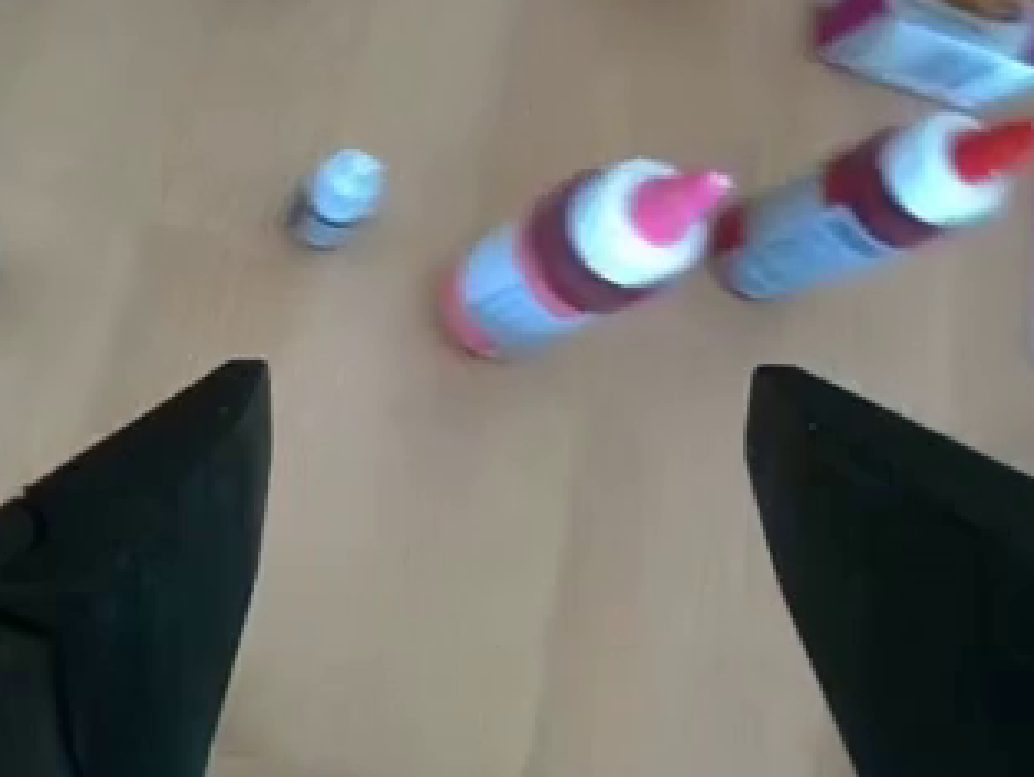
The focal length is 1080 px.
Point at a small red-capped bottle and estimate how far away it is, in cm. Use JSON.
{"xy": [913, 183], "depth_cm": 28.4}
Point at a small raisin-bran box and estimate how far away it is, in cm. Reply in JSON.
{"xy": [936, 18], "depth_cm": 37.1}
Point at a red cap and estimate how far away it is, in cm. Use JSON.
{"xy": [996, 150], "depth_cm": 27.1}
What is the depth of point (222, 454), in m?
0.085
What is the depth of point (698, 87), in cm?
38.1
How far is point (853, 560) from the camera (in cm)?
8.6
